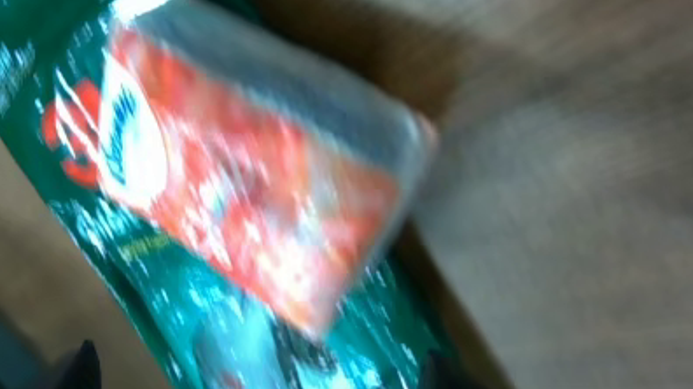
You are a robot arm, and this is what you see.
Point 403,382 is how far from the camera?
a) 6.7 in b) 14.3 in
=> a) 6.7 in
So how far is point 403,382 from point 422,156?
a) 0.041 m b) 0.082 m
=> b) 0.082 m
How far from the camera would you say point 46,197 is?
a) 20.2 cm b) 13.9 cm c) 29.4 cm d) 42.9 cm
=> a) 20.2 cm
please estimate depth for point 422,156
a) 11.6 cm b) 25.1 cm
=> a) 11.6 cm
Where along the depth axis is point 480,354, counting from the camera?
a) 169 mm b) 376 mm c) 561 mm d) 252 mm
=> a) 169 mm
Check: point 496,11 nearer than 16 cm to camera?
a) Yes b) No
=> a) Yes
